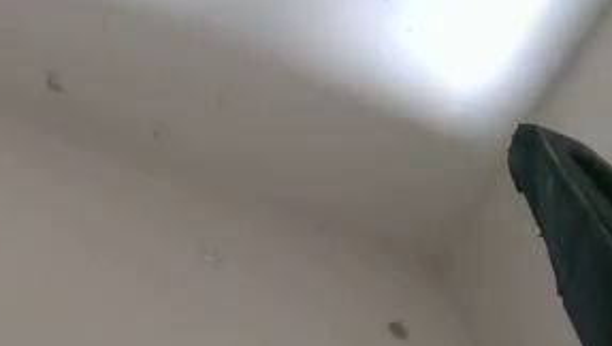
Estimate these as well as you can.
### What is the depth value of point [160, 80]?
The camera is 11.1 in from point [160, 80].

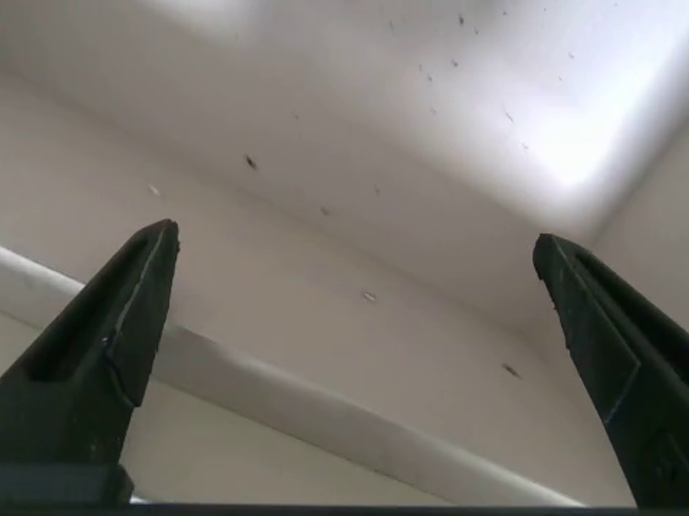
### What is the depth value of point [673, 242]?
The camera is 8.4 in from point [673, 242].

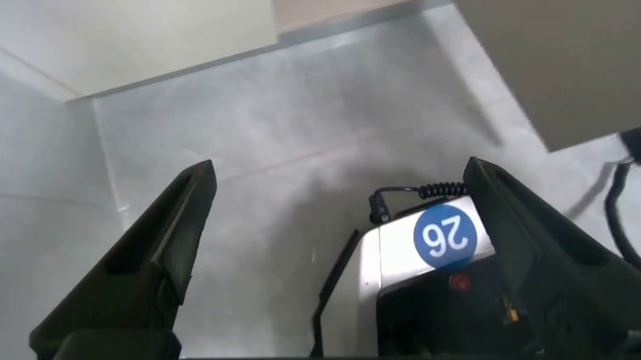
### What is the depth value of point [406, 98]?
The camera is 30.6 in from point [406, 98].

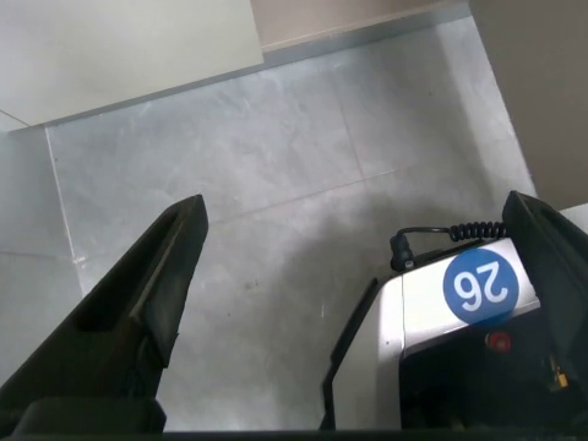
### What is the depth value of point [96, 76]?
The camera is 23.6 in from point [96, 76].

